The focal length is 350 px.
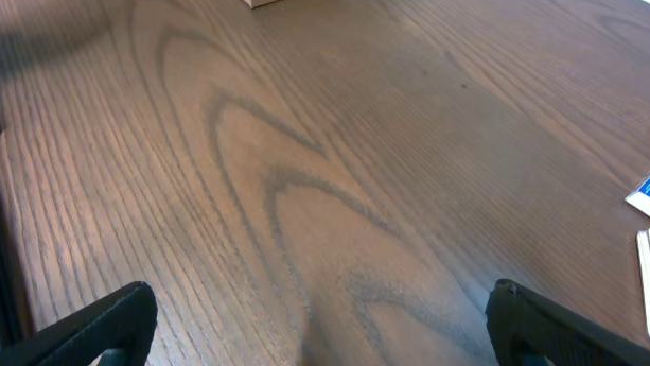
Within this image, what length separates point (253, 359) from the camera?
0.180 m

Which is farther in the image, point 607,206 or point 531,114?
point 531,114

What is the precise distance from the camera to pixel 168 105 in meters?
0.278

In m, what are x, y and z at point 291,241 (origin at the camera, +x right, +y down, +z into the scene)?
(-0.022, 0.037, 0.220)

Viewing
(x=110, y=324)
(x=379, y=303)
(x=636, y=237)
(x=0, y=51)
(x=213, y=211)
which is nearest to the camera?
(x=110, y=324)

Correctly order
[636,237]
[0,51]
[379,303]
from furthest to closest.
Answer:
1. [0,51]
2. [636,237]
3. [379,303]

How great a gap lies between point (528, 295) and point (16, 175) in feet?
0.981

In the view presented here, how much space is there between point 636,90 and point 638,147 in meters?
0.089

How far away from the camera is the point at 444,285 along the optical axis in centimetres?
21.3

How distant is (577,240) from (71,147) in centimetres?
36.6

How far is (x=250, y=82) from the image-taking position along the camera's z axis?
30.3cm

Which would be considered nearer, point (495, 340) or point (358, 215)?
point (495, 340)

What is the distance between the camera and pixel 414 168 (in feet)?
0.868

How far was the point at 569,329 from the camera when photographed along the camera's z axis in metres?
0.069

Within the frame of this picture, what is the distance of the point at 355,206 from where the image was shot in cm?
24.0

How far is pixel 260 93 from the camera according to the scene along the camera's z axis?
295 millimetres

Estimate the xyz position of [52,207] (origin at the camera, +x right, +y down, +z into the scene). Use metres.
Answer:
(-0.177, 0.016, 0.217)

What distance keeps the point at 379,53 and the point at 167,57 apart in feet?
0.666

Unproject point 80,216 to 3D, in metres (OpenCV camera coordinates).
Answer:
(-0.157, 0.022, 0.215)

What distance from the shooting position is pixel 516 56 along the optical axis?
0.364 meters

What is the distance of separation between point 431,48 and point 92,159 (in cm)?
32.5

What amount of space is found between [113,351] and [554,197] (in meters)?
0.288

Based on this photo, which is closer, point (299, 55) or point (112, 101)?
point (112, 101)
